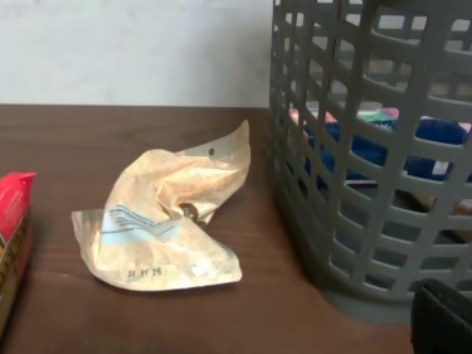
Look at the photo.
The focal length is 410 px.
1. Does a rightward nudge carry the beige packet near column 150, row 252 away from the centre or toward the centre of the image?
toward the centre
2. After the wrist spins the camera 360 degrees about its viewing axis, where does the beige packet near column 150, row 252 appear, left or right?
left
